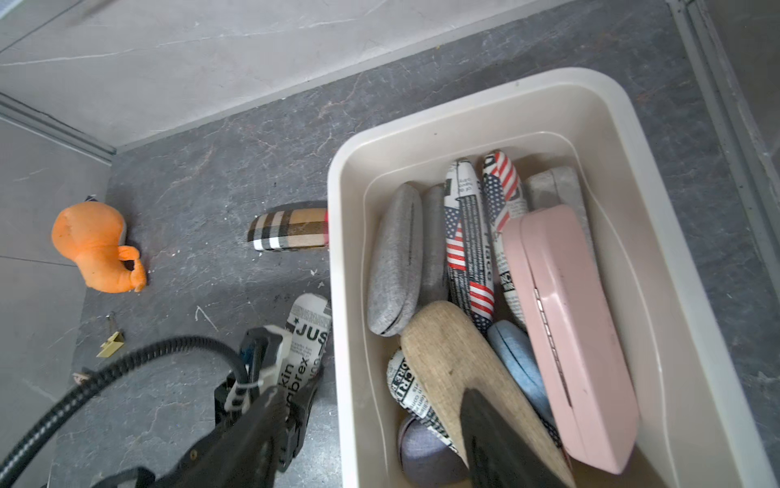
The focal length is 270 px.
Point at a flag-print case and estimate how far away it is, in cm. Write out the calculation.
Pixel: (469, 266)
Edges: (446, 248), (490, 245)
Size in pixels = √((490 - 446)² + (248 - 245)²) = 44 px
Actual size ≈ 3.8 cm
Depth = focal length × actual size / size in pixels = 270 × 3.8 / 44 = 23.3 cm
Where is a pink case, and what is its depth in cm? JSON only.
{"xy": [578, 351], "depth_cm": 17.0}
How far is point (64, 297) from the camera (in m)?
0.629
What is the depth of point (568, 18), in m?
0.388
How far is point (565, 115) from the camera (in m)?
0.221
